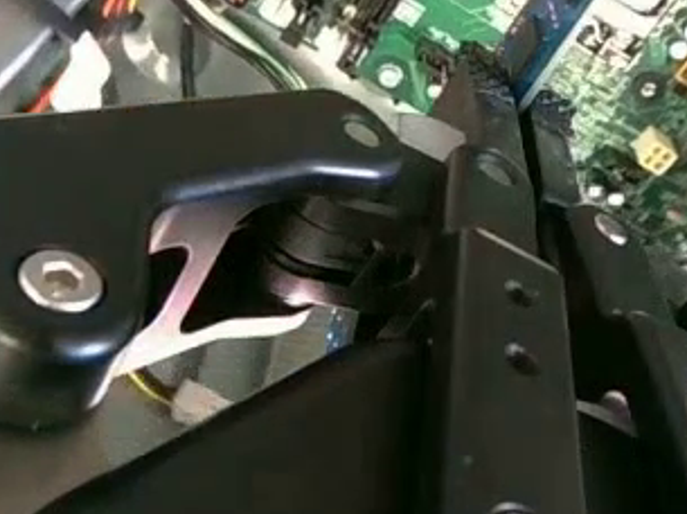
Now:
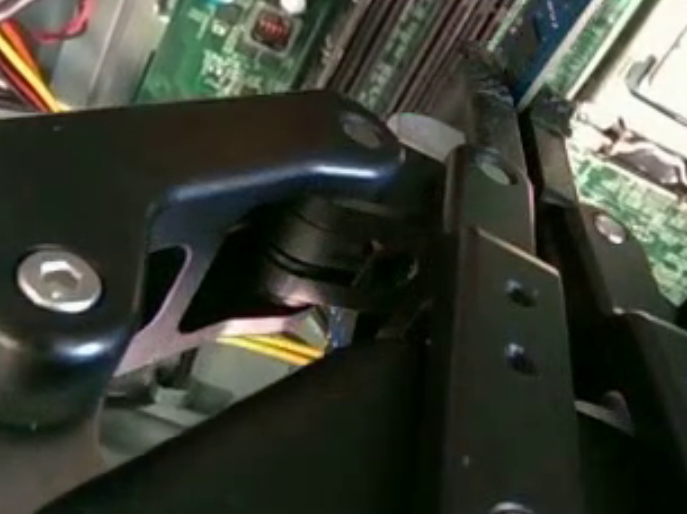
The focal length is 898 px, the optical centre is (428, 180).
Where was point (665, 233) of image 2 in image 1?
[583, 86]
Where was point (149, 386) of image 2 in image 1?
hidden
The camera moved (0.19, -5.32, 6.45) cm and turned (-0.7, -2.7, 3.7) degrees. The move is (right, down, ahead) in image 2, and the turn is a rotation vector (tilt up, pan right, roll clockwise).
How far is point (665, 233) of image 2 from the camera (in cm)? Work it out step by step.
Same point in image 1: (583, 86)
Lens distortion: small
Without the rotation = (583, 86) rotated by (0.7, 2.7, -3.7) degrees = (620, 63)
Shift in y = 63 − 233 = -170 px
Pixels from centre = 63 − 180 = -117 px
Depth = (focal length × move down − pixels from centre × move ahead) / shift = (898 × (-5.32) − (-117) × 6.45) / (-170) = (-4777.36 − (-754.65)) / (-170) = -4022.71 / (-170) = 23.7 cm
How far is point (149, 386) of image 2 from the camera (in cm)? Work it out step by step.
Same point in image 1: hidden, so can't triangulate
Depth ≈ 28.0 cm
